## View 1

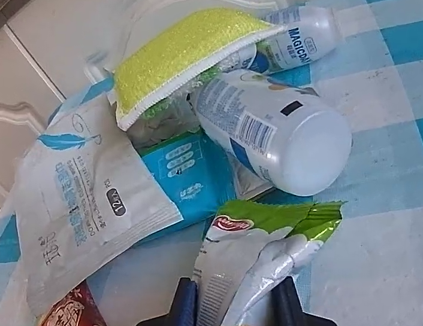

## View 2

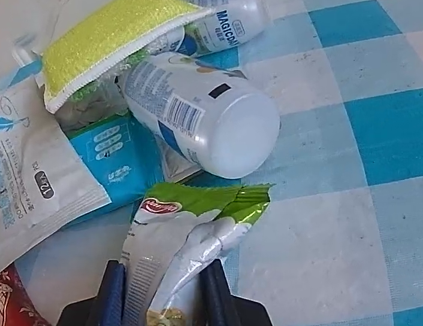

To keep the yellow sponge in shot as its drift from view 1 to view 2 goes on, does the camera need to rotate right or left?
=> left
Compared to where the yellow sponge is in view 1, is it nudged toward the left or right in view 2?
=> left
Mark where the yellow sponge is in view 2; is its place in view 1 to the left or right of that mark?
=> right
